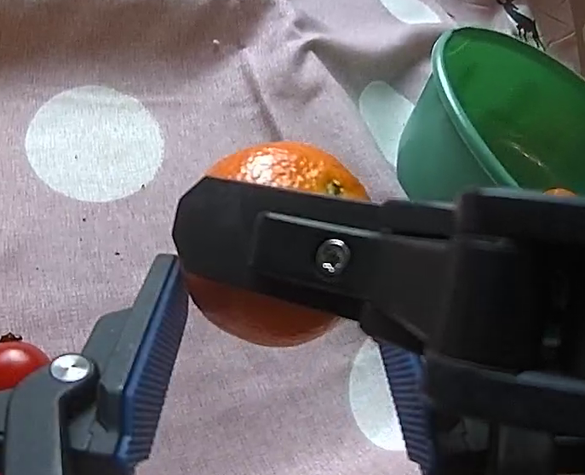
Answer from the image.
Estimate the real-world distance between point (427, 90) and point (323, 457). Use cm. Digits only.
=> 17.2
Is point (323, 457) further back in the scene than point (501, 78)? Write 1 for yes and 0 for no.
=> 0
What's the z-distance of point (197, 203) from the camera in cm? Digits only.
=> 9.5
